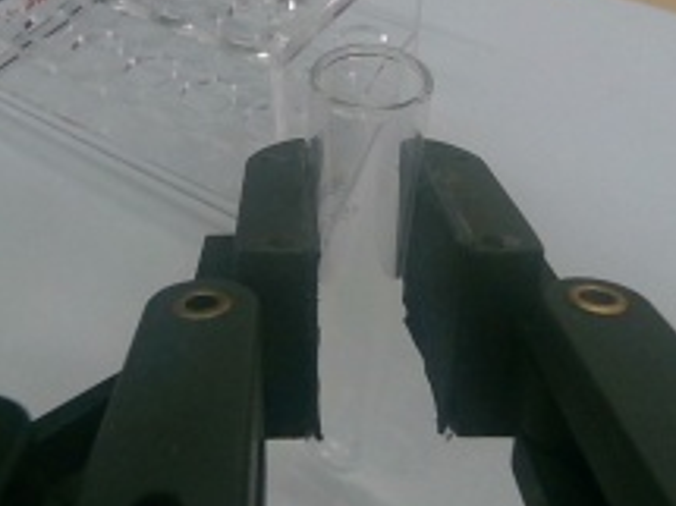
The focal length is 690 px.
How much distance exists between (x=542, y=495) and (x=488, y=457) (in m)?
0.10

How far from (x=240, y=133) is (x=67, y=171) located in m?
0.07

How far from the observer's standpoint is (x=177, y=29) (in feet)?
0.57

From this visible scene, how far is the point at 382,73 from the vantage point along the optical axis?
0.09 metres

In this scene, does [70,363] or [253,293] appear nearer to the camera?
[253,293]

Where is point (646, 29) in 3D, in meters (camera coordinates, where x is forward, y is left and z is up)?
(0.285, -0.129, 0.094)

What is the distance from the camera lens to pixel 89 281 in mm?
206

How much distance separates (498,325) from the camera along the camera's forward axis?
0.08 meters

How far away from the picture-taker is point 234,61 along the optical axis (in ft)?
0.59

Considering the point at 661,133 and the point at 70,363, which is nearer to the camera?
the point at 70,363

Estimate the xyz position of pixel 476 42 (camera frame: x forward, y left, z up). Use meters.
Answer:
(0.279, -0.057, 0.087)

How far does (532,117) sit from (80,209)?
0.16 meters

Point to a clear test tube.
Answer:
(366,127)

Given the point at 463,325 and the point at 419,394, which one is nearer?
the point at 463,325

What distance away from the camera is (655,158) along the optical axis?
9.44 inches

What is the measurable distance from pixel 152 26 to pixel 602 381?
0.18m

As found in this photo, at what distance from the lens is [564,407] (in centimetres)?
6.9

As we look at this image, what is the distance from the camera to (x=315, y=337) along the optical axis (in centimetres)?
8.3
